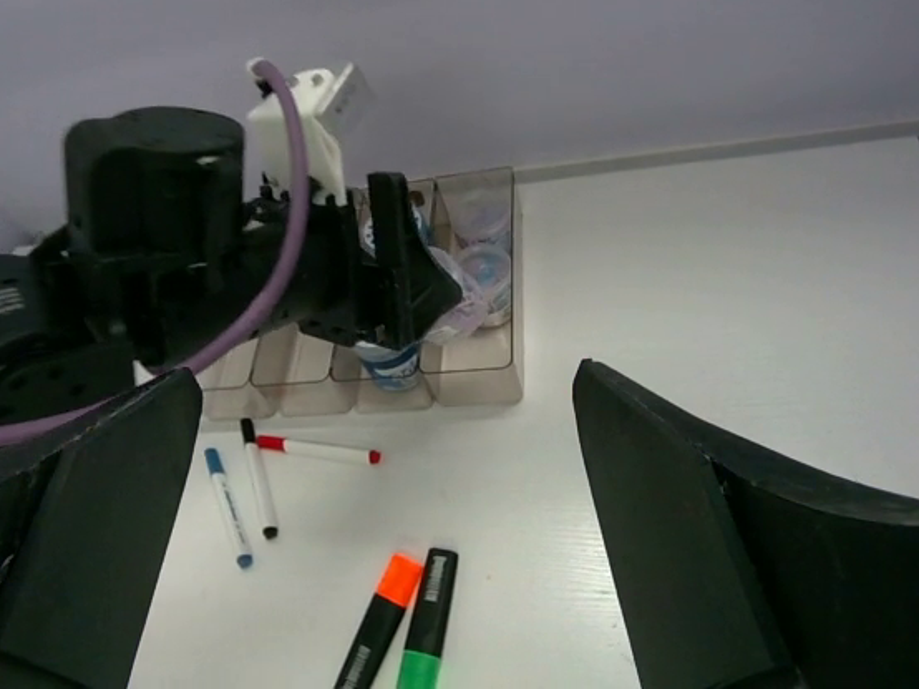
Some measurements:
What's the distance from the claw tips to the green highlighter @ (422, 663) (mm)?
376 millimetres
Project the fingertip-to-orange highlighter @ (388, 606) vector onto the approach axis: how long is it (mm)?
50 millimetres
